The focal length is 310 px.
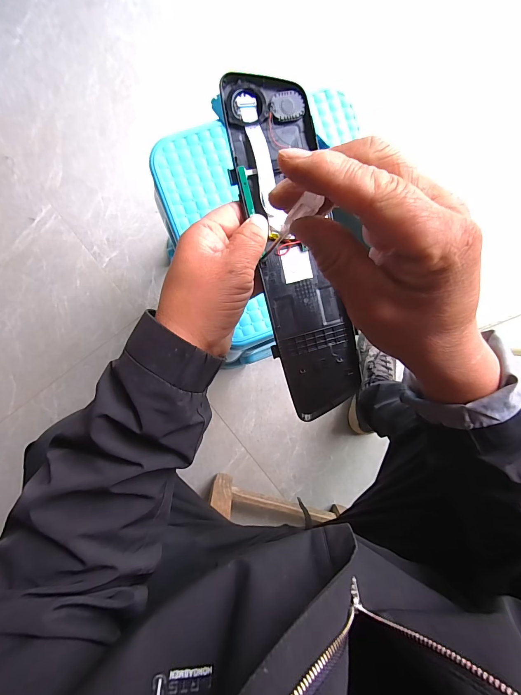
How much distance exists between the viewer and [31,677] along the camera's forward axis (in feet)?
0.597

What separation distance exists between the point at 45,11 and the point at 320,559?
122.0 centimetres

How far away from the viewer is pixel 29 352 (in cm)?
80.4

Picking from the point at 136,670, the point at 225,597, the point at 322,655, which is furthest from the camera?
the point at 225,597

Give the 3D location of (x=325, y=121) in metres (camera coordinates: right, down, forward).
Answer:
(0.079, -0.275, 0.380)

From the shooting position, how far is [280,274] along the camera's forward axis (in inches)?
10.98

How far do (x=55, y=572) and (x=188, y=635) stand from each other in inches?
4.30

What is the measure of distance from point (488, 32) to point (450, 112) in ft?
0.710

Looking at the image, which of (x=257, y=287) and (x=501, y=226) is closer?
(x=257, y=287)

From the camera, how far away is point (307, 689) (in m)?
0.136

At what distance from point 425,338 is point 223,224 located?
0.563ft

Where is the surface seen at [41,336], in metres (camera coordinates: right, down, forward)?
(-0.564, -0.029, 0.803)

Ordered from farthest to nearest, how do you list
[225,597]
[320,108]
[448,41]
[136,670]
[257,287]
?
1. [448,41]
2. [320,108]
3. [257,287]
4. [225,597]
5. [136,670]

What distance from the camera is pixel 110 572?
0.767ft

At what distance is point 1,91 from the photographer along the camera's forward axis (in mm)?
739

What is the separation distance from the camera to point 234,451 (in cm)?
86.0

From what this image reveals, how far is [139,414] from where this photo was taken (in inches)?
8.44

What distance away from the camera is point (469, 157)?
3.970 feet

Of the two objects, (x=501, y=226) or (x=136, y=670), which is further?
(x=501, y=226)

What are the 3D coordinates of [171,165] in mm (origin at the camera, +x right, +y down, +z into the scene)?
(-105, -215, 369)

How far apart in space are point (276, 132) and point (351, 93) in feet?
4.223

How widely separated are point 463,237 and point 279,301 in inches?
6.32

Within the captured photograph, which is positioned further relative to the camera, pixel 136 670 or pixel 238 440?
pixel 238 440
